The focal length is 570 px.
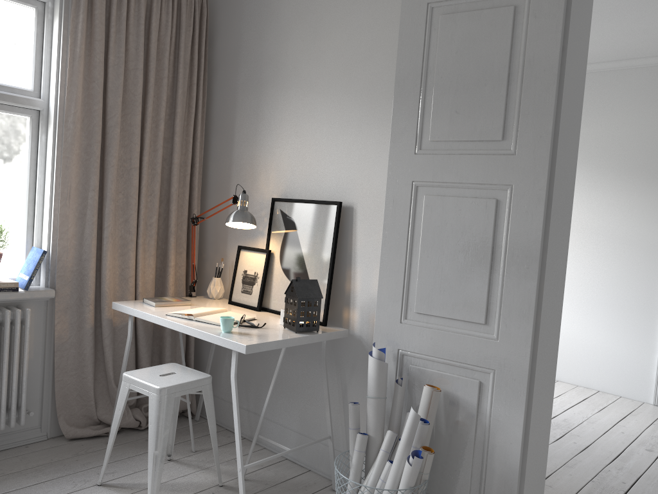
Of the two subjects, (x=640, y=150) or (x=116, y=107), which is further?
(x=640, y=150)

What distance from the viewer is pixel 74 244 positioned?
302 centimetres

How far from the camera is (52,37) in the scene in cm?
299

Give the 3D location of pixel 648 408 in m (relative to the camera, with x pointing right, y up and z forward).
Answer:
(2.51, -1.29, 4.48)

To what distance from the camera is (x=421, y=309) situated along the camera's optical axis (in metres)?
2.38

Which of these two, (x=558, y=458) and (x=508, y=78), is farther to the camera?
(x=558, y=458)

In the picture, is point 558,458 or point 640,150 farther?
point 640,150

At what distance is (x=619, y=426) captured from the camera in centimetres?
400

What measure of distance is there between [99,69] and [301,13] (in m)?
1.11

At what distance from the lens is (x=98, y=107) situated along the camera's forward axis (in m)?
3.00

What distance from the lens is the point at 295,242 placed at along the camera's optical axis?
2.97 m

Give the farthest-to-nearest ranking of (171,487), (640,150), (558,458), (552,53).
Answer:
1. (640,150)
2. (558,458)
3. (171,487)
4. (552,53)

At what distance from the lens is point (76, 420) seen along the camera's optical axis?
313cm

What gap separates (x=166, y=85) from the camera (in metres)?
3.30

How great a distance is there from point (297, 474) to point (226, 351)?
883 mm

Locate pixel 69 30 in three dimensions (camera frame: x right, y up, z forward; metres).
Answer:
(-1.35, 1.11, 2.96)

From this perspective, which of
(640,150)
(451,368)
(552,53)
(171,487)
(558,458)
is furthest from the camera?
(640,150)

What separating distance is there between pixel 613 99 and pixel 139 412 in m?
4.41

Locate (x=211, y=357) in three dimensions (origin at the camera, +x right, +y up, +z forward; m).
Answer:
(-0.70, -0.68, 3.41)

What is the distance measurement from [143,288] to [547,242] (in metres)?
2.22

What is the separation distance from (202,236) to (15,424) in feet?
4.73

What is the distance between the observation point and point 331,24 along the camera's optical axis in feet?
9.52

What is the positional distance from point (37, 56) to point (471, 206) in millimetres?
2355
